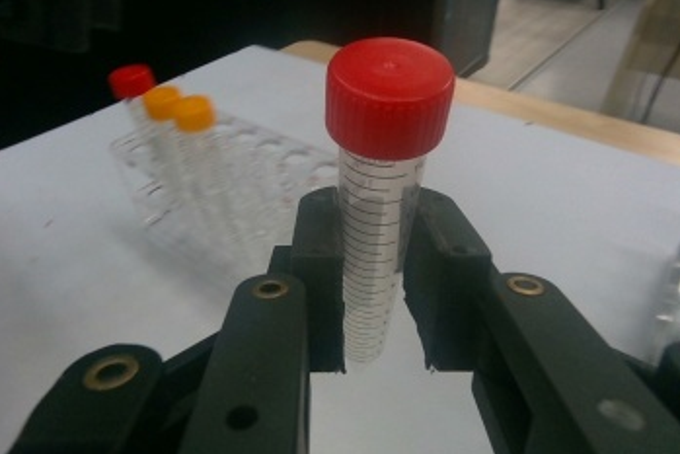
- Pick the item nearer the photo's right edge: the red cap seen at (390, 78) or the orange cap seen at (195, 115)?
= the red cap
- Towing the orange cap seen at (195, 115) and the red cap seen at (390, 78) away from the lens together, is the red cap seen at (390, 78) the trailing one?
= yes
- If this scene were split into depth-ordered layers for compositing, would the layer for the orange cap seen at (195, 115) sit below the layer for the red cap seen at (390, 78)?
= yes
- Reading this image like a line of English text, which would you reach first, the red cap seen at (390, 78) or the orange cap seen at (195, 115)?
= the orange cap
